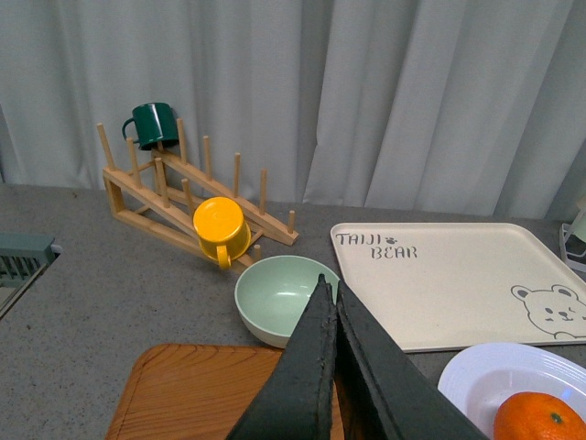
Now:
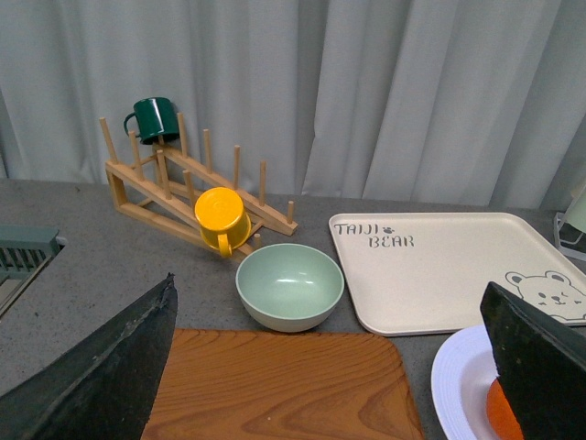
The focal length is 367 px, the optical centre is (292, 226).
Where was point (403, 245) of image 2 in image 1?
[406, 256]
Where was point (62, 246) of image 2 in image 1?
[57, 254]
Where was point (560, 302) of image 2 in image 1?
[568, 317]
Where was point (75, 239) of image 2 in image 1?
[70, 247]
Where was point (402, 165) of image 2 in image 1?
[405, 174]
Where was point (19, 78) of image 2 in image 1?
[16, 82]
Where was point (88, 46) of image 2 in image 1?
[86, 50]
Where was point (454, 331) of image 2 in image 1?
[461, 348]
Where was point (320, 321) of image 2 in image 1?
hidden
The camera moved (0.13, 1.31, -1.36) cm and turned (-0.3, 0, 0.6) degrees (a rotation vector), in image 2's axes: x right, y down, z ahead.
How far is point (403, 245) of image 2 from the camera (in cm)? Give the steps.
Same point in image 1: (406, 256)
Lens distortion: small
Corrected for the turn = (406, 256) rotated by (0.3, 0, -0.6) degrees = (406, 253)
Shift in y = 253 - 245 = 8 px, too small to triangulate
Depth by eye ≈ 63.0 cm
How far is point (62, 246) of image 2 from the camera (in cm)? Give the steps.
Same point in image 1: (57, 254)
Lens distortion: small
Corrected for the turn = (57, 254) rotated by (0.3, 0, -0.6) degrees = (57, 255)
Shift in y = 255 - 246 = 9 px, too small to triangulate
Depth by eye ≈ 60.3 cm
